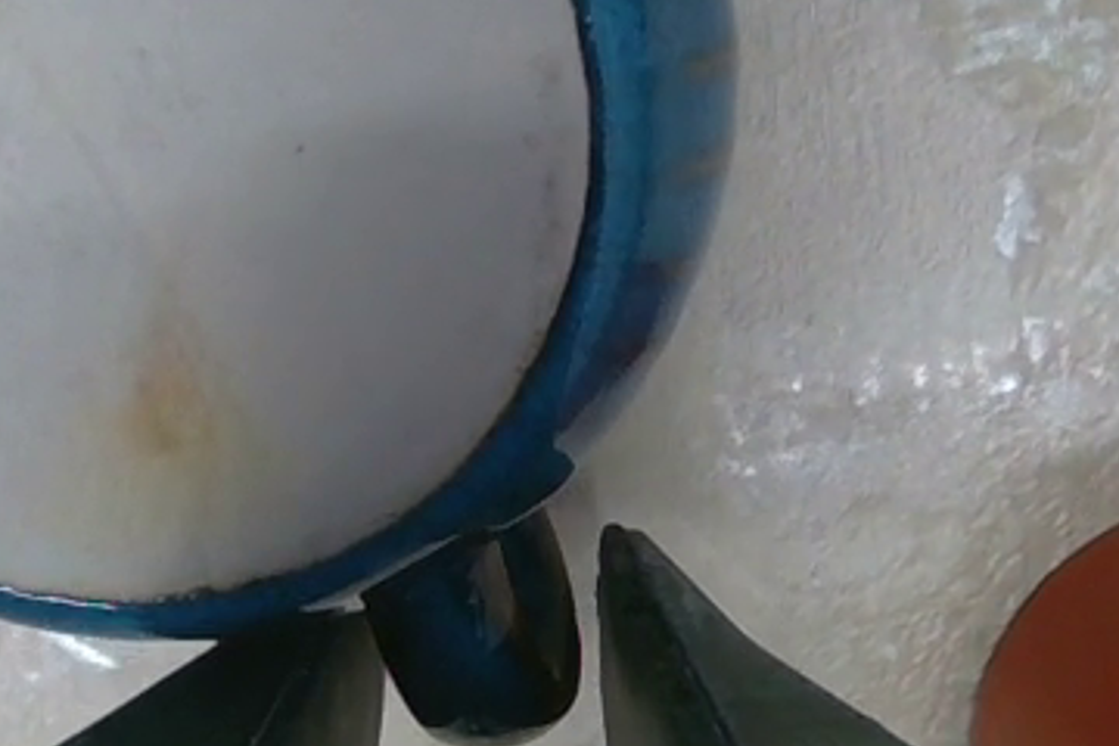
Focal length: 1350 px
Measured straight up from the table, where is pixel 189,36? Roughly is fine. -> 6 cm
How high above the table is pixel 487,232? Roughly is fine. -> 5 cm
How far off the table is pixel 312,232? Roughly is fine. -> 6 cm
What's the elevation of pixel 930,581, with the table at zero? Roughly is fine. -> 0 cm
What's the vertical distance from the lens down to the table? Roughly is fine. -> 14 cm
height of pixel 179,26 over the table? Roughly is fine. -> 6 cm
